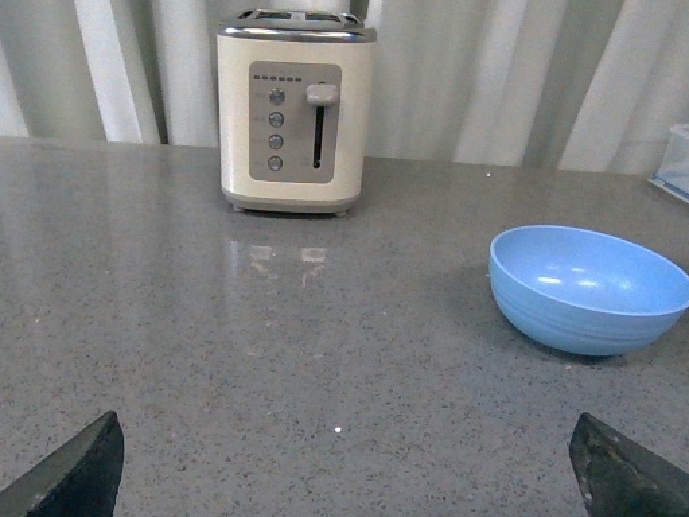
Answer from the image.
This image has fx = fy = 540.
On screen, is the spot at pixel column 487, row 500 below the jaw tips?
yes

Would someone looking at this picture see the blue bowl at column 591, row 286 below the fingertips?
no

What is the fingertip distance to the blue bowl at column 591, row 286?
around 401 millimeters

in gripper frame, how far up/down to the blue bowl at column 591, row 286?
down 121 millimeters

